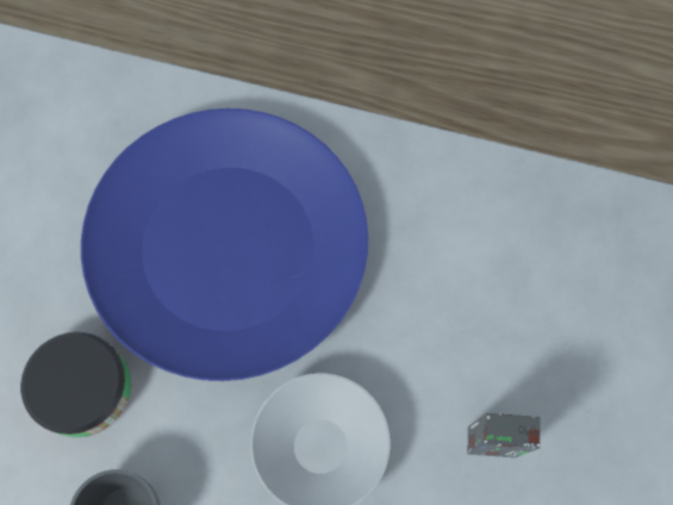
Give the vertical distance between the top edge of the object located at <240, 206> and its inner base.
About 2.4 cm.
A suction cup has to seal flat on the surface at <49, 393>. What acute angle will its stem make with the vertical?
About 0°.
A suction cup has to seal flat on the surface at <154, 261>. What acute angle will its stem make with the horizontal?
About 90°.
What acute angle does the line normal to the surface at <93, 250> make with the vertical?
About 33°.
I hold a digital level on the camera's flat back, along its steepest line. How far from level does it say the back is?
About 17°.
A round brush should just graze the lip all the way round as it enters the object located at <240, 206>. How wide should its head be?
About 24.6 cm.
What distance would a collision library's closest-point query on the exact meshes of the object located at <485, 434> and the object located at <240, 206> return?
About 13.8 cm.
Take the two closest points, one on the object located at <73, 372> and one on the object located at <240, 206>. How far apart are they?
About 0.7 cm.
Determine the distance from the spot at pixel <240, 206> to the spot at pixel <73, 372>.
About 20.6 cm.
